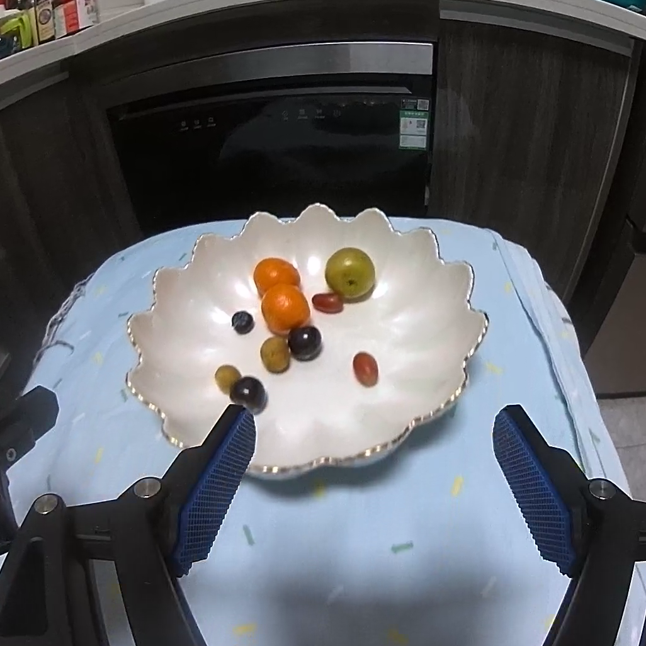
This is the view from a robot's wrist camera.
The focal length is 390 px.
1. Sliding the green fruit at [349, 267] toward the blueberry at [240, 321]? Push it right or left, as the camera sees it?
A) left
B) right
A
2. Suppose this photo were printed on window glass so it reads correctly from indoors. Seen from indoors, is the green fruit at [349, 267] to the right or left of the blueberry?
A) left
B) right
B
